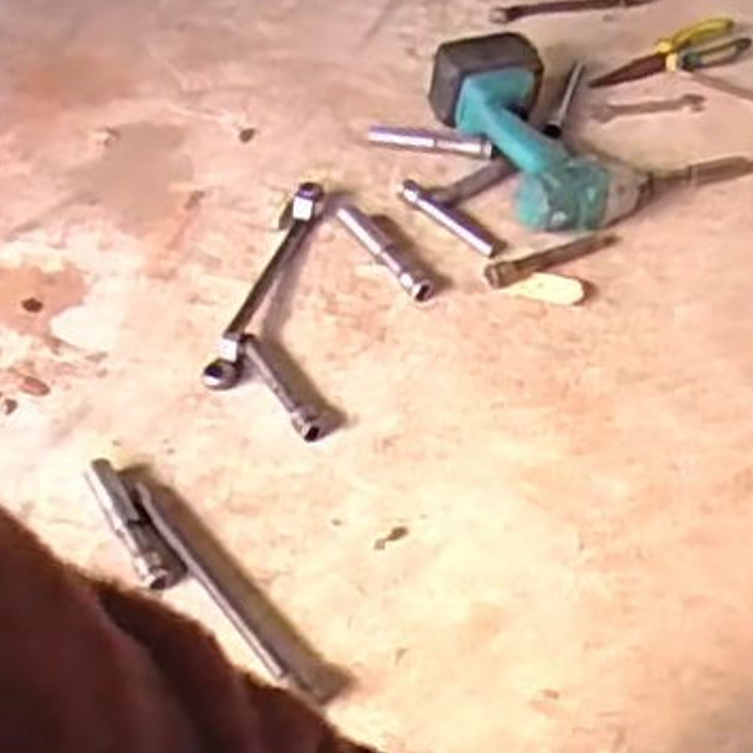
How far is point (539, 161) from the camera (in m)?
1.258
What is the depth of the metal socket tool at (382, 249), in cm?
122.0
